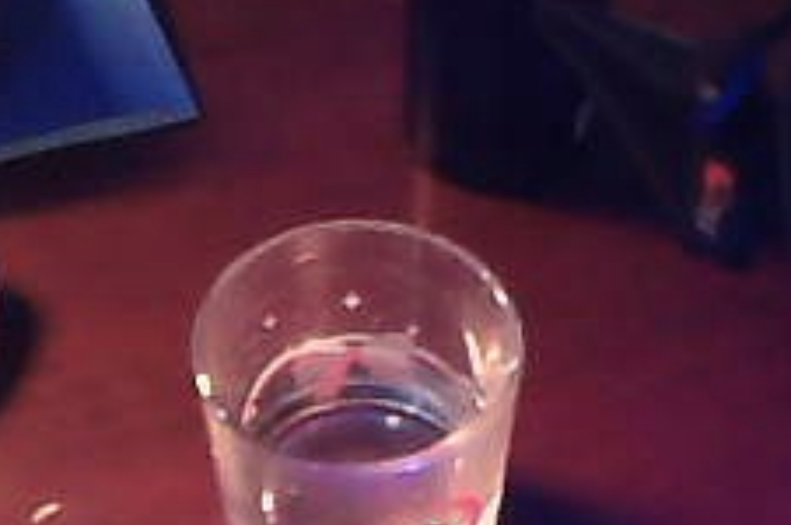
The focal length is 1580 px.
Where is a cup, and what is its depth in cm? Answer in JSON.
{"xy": [358, 348], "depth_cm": 42.0}
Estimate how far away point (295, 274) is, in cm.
39.9
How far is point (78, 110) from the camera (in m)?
0.526
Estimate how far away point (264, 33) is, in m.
0.565
